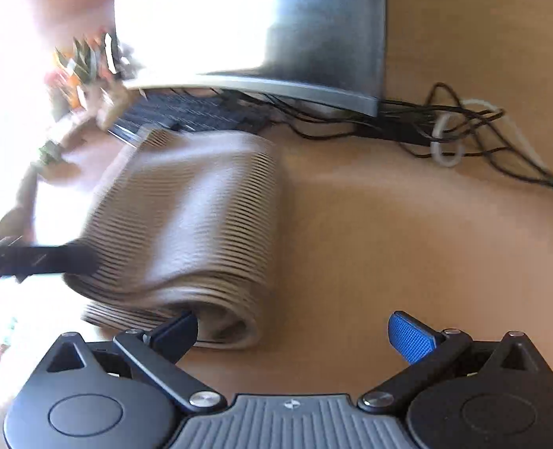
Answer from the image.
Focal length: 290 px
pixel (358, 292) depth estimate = 8.0 inches
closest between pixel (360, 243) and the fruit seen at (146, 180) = not found
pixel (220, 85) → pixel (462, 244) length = 13.8 inches
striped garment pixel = (190, 220)
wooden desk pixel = (386, 232)
